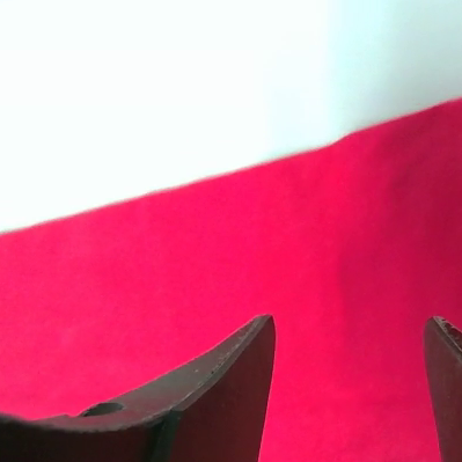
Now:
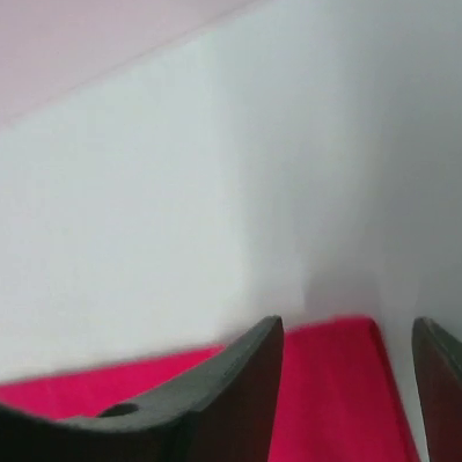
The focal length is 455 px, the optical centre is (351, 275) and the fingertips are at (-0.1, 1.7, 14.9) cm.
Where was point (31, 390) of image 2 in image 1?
[120, 212]
